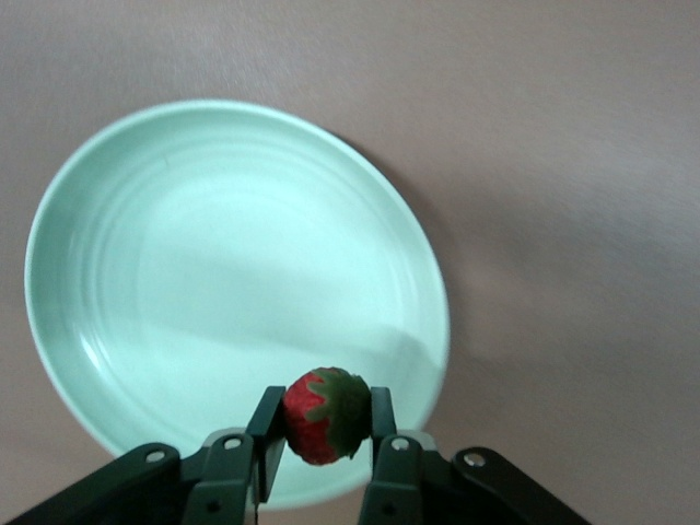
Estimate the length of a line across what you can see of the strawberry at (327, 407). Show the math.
True size ≈ 3.2 cm
Opposite edges: (327, 368), (327, 464)
Size in the image = 464 − 368 = 96 px
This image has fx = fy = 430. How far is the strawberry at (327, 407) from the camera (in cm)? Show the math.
Depth = focal length × true size ÷ size in the image = 430 × 3.2 ÷ 96 = 14.3 cm
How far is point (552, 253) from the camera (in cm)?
19.6
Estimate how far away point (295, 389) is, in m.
0.145
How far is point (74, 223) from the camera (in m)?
0.198
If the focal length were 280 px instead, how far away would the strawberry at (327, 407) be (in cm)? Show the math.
Depth = focal length × true size ÷ size in the image = 280 × 3.2 ÷ 96 = 9.3 cm
